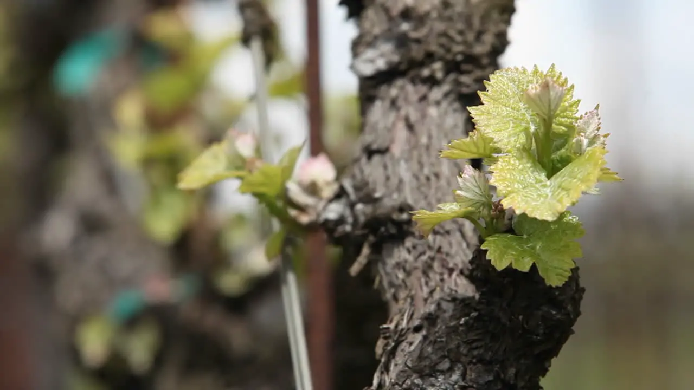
### The green stem at column 544, row 145 — depth in millimeters?
321

### Find the depth of the small green leaflet at column 542, row 189. (in millimeters)
314

### What's the end-to-end length of the small green leaflet at column 542, row 189 in millimeters?
33

